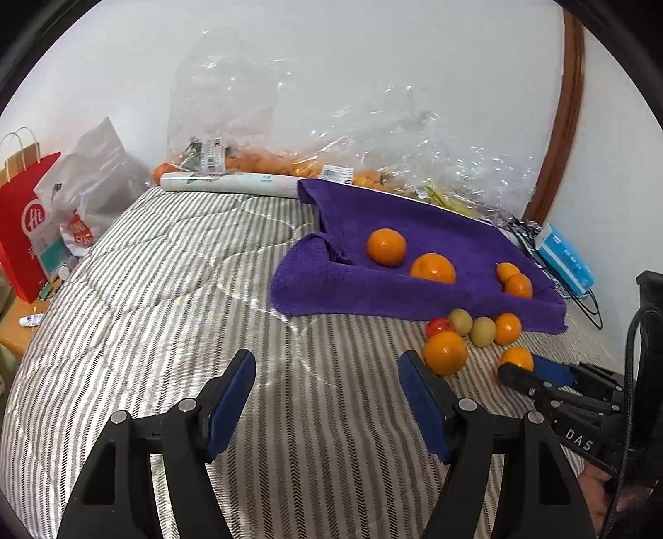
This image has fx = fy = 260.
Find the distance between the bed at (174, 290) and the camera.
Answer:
18.4cm
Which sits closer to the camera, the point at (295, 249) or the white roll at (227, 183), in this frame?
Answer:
the point at (295, 249)
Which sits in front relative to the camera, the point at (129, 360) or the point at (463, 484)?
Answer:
the point at (463, 484)
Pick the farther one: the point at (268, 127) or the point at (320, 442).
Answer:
the point at (268, 127)
